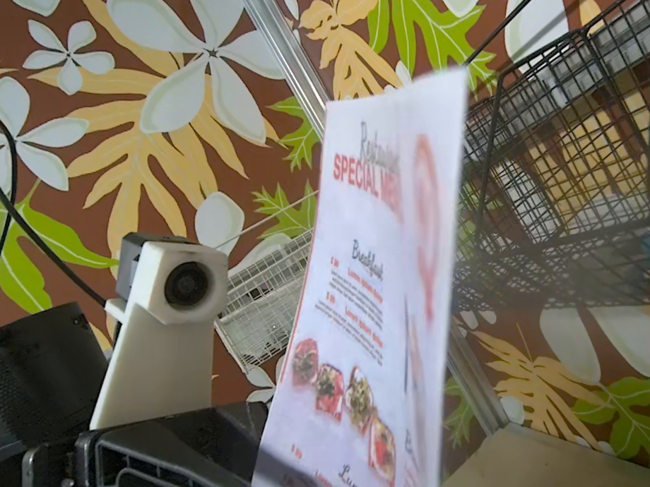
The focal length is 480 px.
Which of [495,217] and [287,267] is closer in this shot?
[495,217]

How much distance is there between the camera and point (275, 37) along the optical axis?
0.77m

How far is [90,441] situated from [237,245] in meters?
0.54

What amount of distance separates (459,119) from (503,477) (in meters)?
0.67

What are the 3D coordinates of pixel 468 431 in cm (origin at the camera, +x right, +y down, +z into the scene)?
(24.4, 29.9, 76.8)

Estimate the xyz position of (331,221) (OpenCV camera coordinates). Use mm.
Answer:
(3, -6, 148)

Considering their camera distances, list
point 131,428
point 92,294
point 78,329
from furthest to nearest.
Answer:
point 92,294 → point 78,329 → point 131,428

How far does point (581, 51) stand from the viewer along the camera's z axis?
286mm

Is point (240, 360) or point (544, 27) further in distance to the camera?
point (240, 360)

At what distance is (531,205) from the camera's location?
446 millimetres

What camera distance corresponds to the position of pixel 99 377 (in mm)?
286

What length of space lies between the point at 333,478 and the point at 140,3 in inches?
29.66

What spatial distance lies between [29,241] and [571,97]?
650mm

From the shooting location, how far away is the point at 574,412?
1.870 feet

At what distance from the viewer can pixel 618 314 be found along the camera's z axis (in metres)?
0.42

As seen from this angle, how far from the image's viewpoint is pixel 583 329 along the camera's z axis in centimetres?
47.5

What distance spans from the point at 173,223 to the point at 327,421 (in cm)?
60.4

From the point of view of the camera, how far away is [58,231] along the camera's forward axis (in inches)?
27.03

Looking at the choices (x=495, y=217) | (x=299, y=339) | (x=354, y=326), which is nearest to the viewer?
(x=354, y=326)

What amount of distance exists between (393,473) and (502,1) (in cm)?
36.3

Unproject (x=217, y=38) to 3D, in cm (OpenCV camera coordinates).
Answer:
(-15.1, -28.4, 76.8)

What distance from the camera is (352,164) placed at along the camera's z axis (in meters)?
0.13

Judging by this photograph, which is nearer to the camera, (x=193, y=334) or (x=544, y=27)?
(x=193, y=334)
